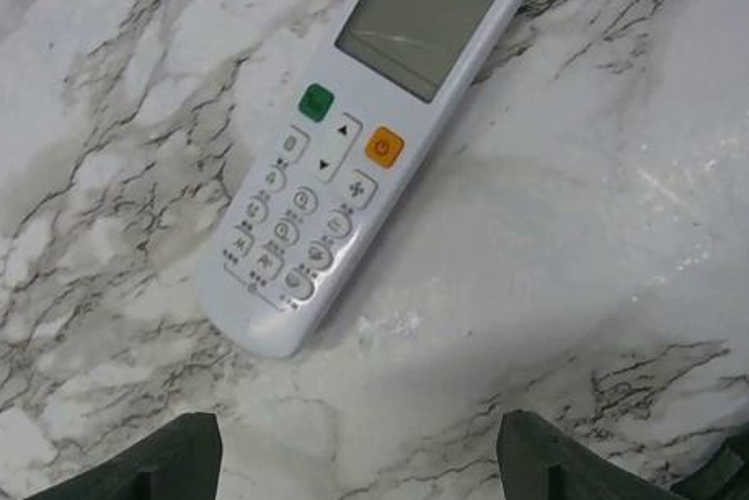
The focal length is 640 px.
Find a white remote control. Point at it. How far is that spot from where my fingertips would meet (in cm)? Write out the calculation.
Where the fingertips would meet: at (358, 430), depth ≈ 14.9 cm
White remote control: at (425, 15), depth ≈ 18.2 cm
Ahead = object depth - fingertip depth = 18.2 - 14.9 = 3.3 cm
Right of the fingertips ≈ 1.8 cm
Down from the fingertips ≈ -11.4 cm
Straight-line distance = √(ahead² + right² + down²) = √(3.3² + 1.8² + (-11.4)²) = 12.0 cm
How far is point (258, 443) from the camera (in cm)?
23.4
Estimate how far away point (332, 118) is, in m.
0.192
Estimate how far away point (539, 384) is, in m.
0.202
